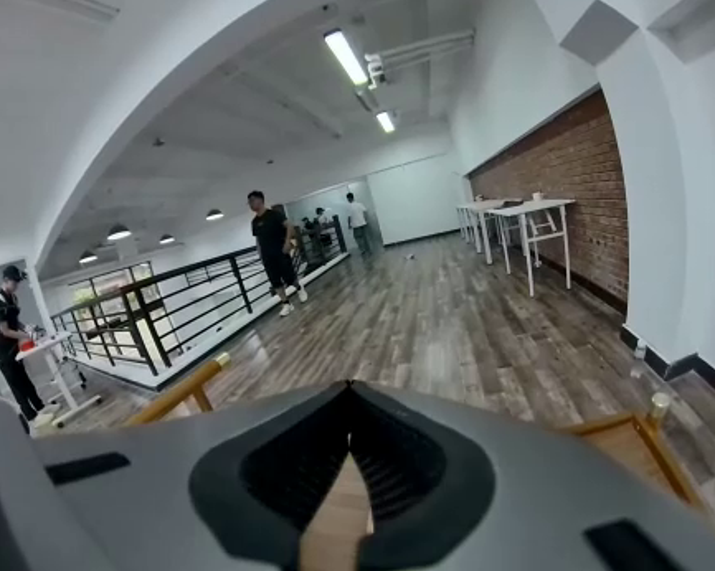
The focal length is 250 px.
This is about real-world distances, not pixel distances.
The direct distance between pixel (390, 108) and pixel (374, 129) works out to 2.2 ft.
Pixel (398, 355) lies at roughly 5.7 ft from the camera.
Checking pixel (453, 55) against pixel (374, 129), the farther from the camera turns out to be pixel (374, 129).
Relative to the camera, pixel (273, 353) sits at a depth of 7.3 ft.
The distance from pixel (174, 228) to pixel (446, 197) is 19.0 ft.
Pixel (174, 228) sits 14.5 ft from the camera.
Of pixel (390, 108) and pixel (446, 197), the one in front from the camera's view is pixel (390, 108).
